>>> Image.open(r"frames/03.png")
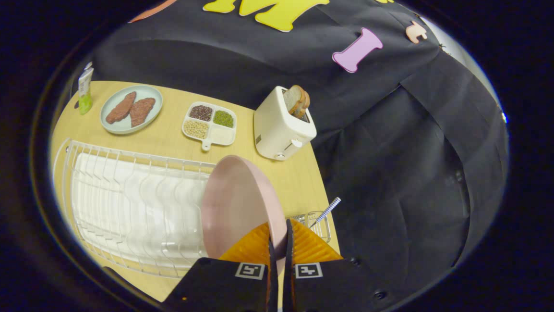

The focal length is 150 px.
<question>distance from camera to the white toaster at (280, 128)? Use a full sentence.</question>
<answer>The white toaster at (280, 128) has a depth from the camera of 393 millimetres.</answer>
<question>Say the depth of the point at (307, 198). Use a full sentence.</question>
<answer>The point at (307, 198) sits 477 millimetres from the camera.</answer>
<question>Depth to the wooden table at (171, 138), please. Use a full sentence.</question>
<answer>The camera's distance to the wooden table at (171, 138) comes out to 341 millimetres.</answer>
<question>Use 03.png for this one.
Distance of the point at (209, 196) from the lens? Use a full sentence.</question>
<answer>The depth of the point at (209, 196) is 253 millimetres.</answer>
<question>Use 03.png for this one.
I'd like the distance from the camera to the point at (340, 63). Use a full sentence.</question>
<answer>The distance from the camera to the point at (340, 63) is 509 millimetres.</answer>
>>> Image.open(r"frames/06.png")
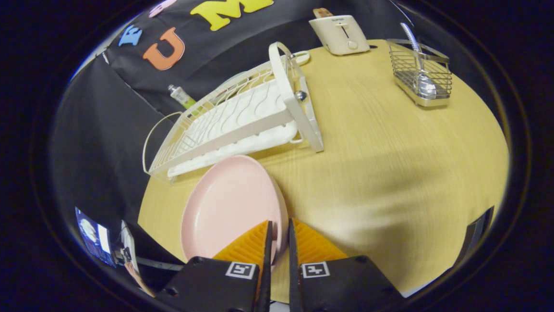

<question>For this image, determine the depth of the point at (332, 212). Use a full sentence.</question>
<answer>The distance from the camera to the point at (332, 212) is 139 millimetres.</answer>
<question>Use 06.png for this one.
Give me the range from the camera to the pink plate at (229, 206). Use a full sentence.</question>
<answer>The range from the camera to the pink plate at (229, 206) is 200 millimetres.</answer>
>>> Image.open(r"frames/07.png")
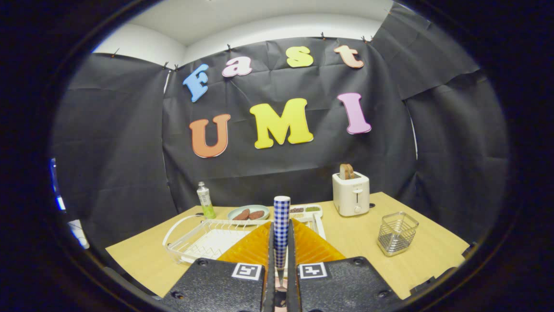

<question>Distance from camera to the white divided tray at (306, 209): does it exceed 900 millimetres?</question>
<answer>no</answer>
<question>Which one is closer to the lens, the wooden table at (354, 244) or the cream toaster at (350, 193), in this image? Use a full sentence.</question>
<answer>From the camera's viewpoint, the closer of the wooden table at (354, 244) and the cream toaster at (350, 193) is the wooden table.</answer>
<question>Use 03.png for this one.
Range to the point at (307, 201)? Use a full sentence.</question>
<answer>The point at (307, 201) is at a depth of 470 millimetres.</answer>
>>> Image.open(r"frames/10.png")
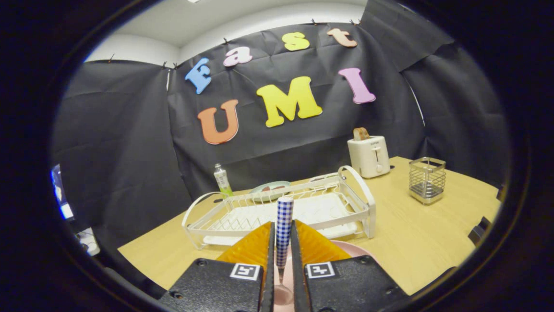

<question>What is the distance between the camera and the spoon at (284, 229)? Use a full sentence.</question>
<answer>The camera's distance to the spoon at (284, 229) comes out to 114 millimetres.</answer>
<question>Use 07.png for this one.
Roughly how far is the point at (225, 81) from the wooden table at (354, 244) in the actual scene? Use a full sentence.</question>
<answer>The 3D distance between the point at (225, 81) and the wooden table at (354, 244) comes to 1213 millimetres.</answer>
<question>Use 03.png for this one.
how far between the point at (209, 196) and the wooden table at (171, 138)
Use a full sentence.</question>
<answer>The actual distance between the point at (209, 196) and the wooden table at (171, 138) is close to 229 millimetres.</answer>
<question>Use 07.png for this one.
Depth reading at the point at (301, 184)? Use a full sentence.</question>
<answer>The point at (301, 184) has a depth from the camera of 863 millimetres.</answer>
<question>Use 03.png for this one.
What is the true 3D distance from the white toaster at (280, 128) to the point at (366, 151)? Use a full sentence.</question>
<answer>The 3D distance between the white toaster at (280, 128) and the point at (366, 151) comes to 656 millimetres.</answer>
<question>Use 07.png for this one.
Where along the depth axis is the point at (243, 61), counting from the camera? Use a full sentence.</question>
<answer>The camera's distance to the point at (243, 61) comes out to 906 millimetres.</answer>
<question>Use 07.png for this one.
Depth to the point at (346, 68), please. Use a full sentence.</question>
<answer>Relative to the camera, the point at (346, 68) sits at a depth of 823 millimetres.</answer>
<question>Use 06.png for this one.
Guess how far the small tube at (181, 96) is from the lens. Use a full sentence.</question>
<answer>The small tube at (181, 96) appears at a camera distance of 512 millimetres.</answer>
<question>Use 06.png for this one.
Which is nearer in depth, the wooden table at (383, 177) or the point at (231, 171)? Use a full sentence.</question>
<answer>Between the point at (231, 171) and the wooden table at (383, 177), the nearer to the camera turns out to be the wooden table at (383, 177).</answer>
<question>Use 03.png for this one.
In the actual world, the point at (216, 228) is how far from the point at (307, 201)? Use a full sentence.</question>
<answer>Taking depth into account, the point at (216, 228) and the point at (307, 201) are 317 millimetres apart.</answer>
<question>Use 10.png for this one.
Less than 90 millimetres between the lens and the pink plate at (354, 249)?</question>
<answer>no</answer>
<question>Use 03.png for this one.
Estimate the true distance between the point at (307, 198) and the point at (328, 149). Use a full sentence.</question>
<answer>The distance separating the point at (307, 198) and the point at (328, 149) is roughly 625 millimetres.</answer>
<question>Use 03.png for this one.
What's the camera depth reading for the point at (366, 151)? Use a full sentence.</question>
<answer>The point at (366, 151) sits 795 millimetres from the camera.</answer>
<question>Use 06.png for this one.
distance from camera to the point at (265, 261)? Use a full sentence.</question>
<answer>The point at (265, 261) sits 75 millimetres from the camera.</answer>
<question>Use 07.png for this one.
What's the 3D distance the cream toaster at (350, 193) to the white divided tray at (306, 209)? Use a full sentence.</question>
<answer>The cream toaster at (350, 193) and the white divided tray at (306, 209) are 234 millimetres apart.</answer>
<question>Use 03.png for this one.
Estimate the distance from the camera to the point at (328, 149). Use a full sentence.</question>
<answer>In camera coordinates, the point at (328, 149) has a depth of 1009 millimetres.</answer>
